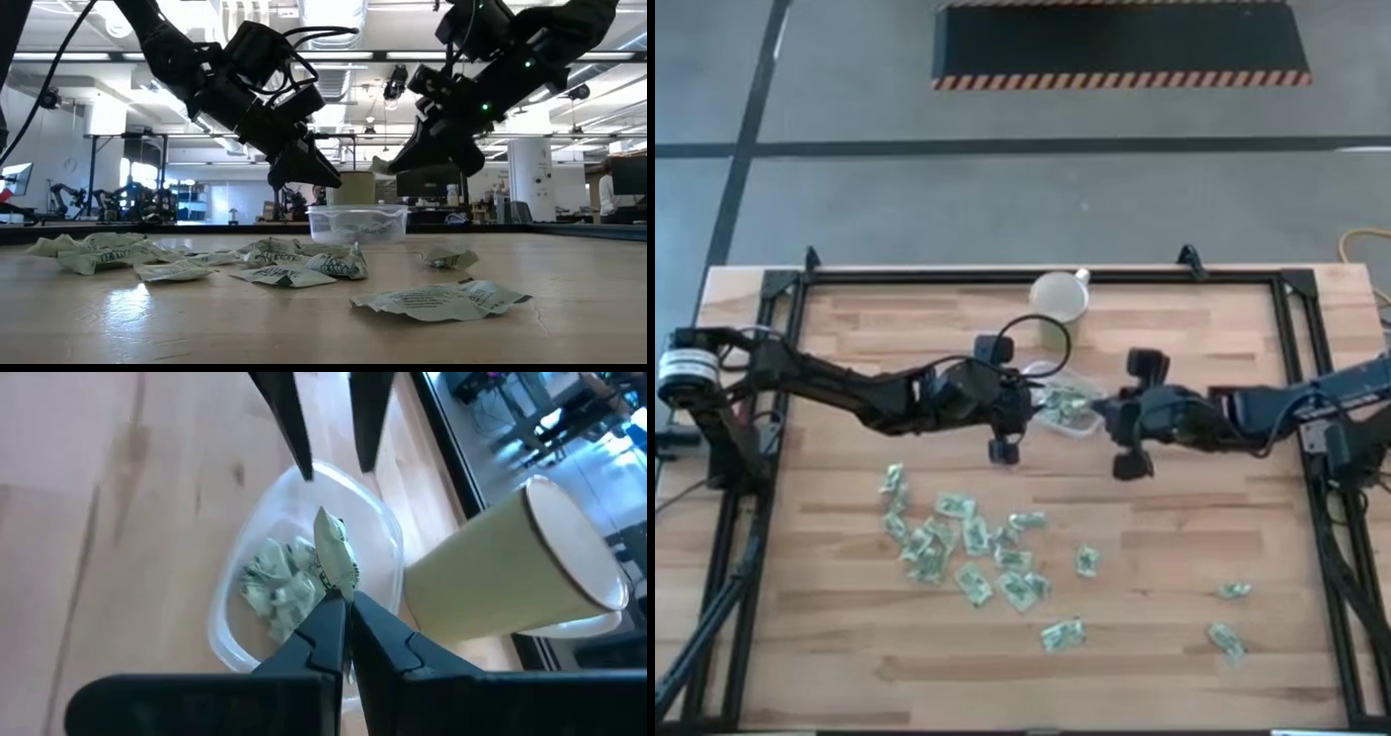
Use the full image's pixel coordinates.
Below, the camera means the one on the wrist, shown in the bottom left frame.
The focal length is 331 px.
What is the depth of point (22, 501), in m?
0.161
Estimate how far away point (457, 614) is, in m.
0.237
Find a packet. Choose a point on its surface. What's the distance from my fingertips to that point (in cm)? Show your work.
Where the fingertips would meet: pixel (353, 608), depth ~ 10.9 cm
Packet: pixel (335, 552), depth ~ 11.1 cm
Forward = object depth - fingertip depth = 11.1 - 10.9 = 0.2 cm
Right of the fingertips ~ -0.6 cm
Down from the fingertips ~ -1.8 cm
Total distance = sqrt(forward**2 + right**2 + down**2) = sqrt(0.2**2 + (-0.6)**2 + (-1.8)**2) = 1.9 cm
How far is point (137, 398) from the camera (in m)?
0.224
